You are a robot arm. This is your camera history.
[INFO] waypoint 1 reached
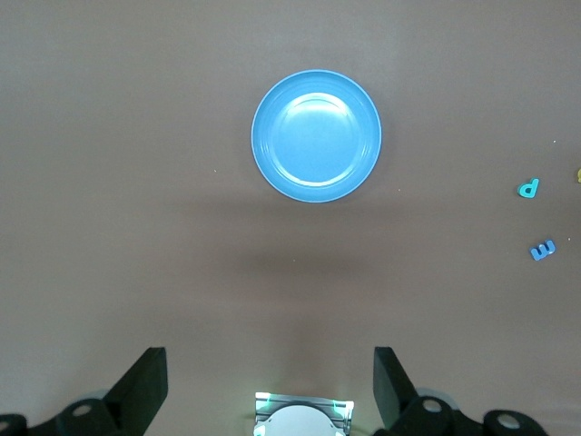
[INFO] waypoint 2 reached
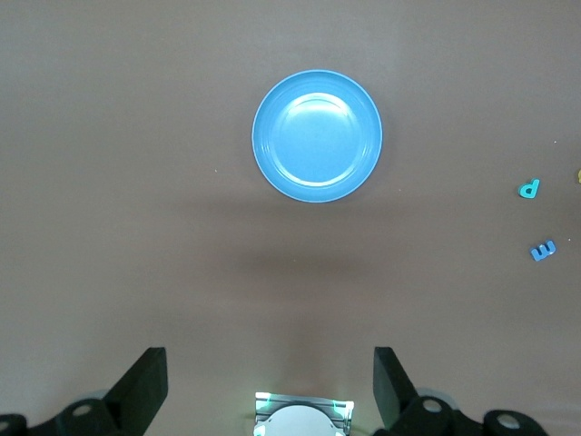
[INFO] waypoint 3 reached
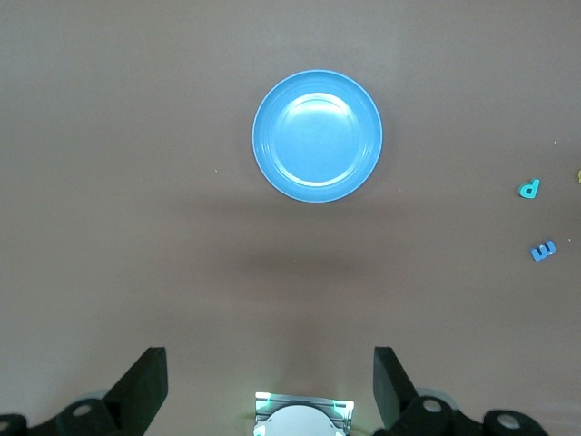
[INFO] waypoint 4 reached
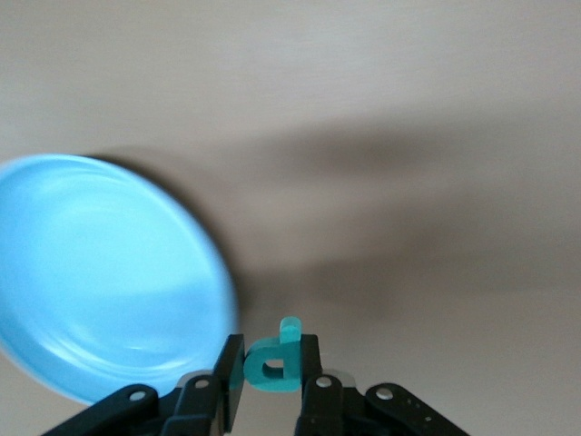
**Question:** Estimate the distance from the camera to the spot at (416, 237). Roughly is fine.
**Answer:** About 21 centimetres.

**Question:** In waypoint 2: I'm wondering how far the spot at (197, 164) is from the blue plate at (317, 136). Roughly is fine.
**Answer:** About 20 centimetres.

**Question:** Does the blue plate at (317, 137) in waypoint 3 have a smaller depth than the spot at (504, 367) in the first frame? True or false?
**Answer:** True.

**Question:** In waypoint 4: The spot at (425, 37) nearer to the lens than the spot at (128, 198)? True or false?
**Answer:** True.

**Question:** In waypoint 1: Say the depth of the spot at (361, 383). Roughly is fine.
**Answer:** About 67 centimetres.

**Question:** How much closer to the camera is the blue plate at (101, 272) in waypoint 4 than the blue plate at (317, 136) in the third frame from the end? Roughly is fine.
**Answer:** 30 centimetres.

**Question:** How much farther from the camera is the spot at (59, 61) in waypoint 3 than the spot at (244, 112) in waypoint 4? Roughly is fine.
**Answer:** 33 centimetres.

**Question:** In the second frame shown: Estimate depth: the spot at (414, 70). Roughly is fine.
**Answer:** About 52 centimetres.

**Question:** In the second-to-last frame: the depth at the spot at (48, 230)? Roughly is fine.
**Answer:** About 62 centimetres.

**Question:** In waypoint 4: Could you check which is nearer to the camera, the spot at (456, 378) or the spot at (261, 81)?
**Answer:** The spot at (261, 81).

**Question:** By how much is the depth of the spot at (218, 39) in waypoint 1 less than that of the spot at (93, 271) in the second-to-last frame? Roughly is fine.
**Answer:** 11 centimetres.

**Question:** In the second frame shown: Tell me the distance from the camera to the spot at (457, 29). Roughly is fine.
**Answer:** About 50 centimetres.

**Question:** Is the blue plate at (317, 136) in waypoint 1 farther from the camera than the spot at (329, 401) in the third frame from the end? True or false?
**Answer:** False.

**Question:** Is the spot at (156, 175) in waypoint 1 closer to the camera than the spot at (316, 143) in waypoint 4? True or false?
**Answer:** False.

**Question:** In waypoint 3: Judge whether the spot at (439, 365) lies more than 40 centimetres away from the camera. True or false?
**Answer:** True.

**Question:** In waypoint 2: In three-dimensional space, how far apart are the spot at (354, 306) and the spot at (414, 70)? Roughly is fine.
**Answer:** About 40 centimetres.

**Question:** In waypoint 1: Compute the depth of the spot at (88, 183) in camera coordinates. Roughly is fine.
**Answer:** About 59 centimetres.

